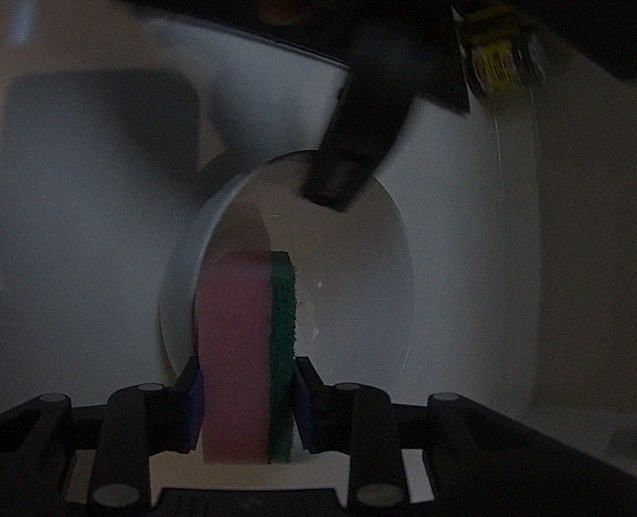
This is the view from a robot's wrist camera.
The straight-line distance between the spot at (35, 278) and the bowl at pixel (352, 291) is 6.7 inches.
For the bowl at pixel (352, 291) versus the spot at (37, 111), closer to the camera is the spot at (37, 111).
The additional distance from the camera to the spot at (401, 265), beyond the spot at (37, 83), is 4.2 inches.
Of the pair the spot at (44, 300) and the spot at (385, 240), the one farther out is the spot at (385, 240).
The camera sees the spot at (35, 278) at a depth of 5.9 inches.
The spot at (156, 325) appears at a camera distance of 7.5 inches.
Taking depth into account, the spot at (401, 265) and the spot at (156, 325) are 5.4 inches apart.
